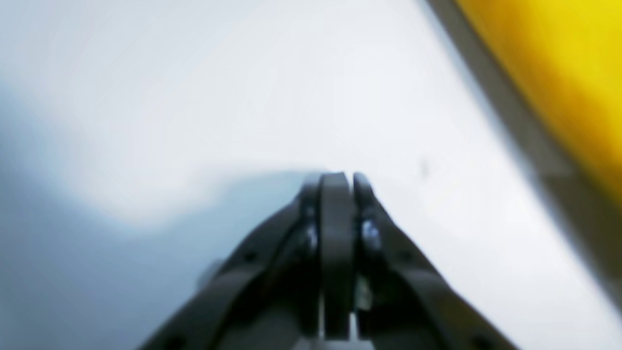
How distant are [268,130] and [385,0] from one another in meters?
0.055

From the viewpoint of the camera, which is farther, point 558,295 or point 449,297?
point 558,295

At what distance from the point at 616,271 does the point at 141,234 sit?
16.1cm

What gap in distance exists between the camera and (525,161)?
12.6 centimetres

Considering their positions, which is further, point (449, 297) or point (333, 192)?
point (333, 192)

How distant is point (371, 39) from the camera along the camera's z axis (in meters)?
0.126

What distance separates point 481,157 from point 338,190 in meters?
0.056

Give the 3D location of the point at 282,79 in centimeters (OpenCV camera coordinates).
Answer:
(-0.9, -3.0, 12.7)

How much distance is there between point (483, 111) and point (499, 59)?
0.055ft

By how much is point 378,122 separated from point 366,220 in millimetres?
44

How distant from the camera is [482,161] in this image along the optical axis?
4.98 inches

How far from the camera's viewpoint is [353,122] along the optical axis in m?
0.127

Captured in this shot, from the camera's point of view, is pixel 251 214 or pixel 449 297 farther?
pixel 251 214

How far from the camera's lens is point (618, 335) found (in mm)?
128

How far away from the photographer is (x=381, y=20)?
12.6 centimetres

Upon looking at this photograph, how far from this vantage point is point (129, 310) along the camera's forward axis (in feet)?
0.418

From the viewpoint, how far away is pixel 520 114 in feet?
0.413

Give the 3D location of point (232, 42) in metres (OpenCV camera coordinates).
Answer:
(-0.024, -0.041, 0.127)

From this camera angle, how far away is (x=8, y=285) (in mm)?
128

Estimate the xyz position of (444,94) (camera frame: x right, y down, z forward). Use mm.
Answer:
(44, -26, 126)

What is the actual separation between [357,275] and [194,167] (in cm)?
6.5
